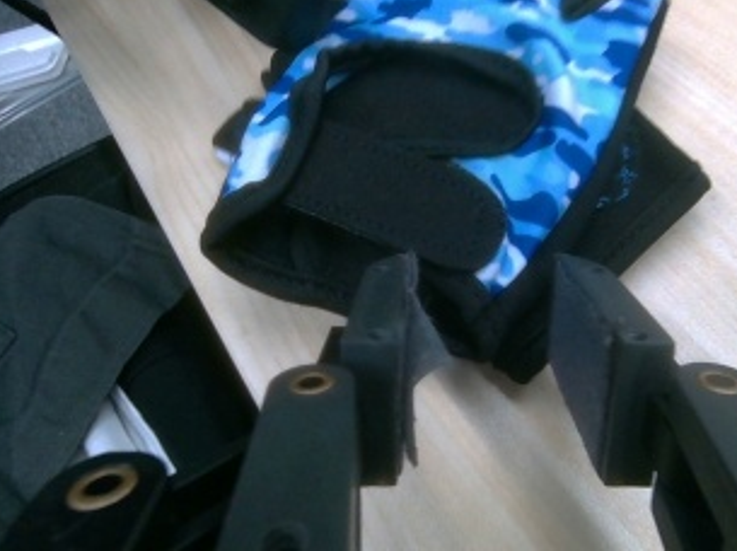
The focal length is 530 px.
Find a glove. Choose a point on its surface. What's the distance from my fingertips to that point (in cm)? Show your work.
Where the fingertips would meet: at (475, 291), depth ~ 11.2 cm
Glove: at (436, 134), depth ~ 12.5 cm
Forward = object depth - fingertip depth = 12.5 - 11.2 = 1.3 cm
Right of the fingertips ~ -0.8 cm
Down from the fingertips ~ -3.7 cm
Total distance = sqrt(forward**2 + right**2 + down**2) = sqrt(1.3**2 + (-0.8)**2 + (-3.7)**2) = 4.0 cm
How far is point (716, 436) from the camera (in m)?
0.057
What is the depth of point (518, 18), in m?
0.135
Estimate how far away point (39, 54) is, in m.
1.051
